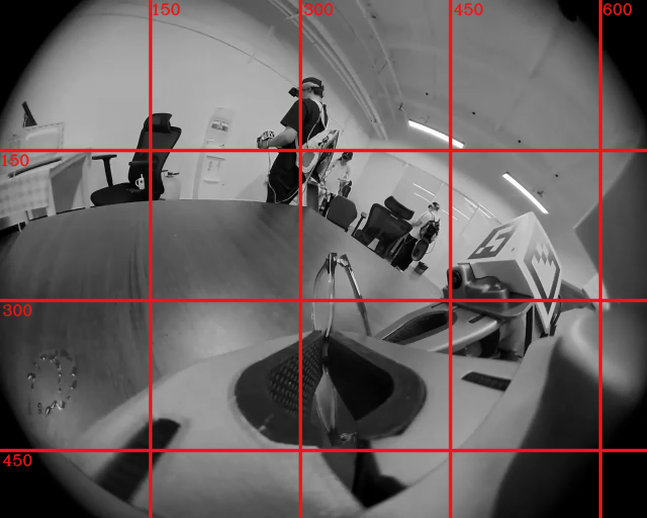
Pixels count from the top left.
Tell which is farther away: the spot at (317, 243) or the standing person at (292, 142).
the standing person at (292, 142)
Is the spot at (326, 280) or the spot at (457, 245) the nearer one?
the spot at (326, 280)
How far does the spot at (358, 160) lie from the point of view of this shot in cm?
370.1 cm
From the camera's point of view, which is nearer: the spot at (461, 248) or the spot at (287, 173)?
the spot at (287, 173)
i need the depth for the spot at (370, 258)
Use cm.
65.9 cm
